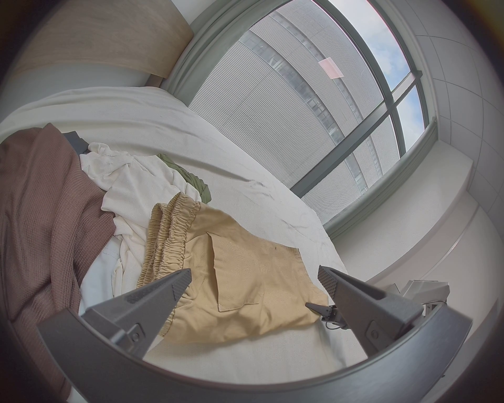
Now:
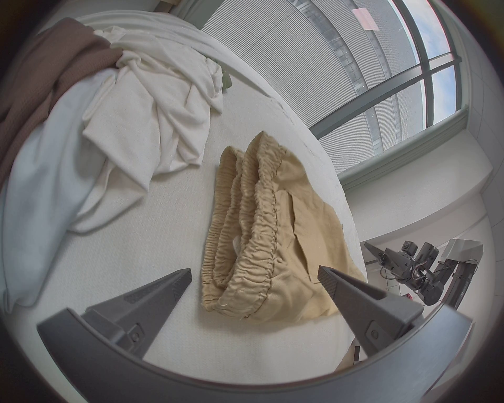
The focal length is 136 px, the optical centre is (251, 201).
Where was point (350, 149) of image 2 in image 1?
[336, 197]
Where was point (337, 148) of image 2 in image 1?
[324, 198]
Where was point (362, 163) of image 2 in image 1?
[350, 206]
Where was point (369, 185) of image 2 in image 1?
[360, 224]
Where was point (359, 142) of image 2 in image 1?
[343, 188]
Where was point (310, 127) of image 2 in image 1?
[296, 183]
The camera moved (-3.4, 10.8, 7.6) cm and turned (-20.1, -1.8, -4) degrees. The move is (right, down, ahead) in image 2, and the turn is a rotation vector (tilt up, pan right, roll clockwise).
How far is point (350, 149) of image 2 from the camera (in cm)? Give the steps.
Match in image 1: (336, 197)
Lens distortion: too large to triangulate
Depth ≈ 129.6 cm
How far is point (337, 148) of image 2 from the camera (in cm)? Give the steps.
Match in image 1: (324, 198)
Lens distortion: too large to triangulate
Depth ≈ 130.8 cm
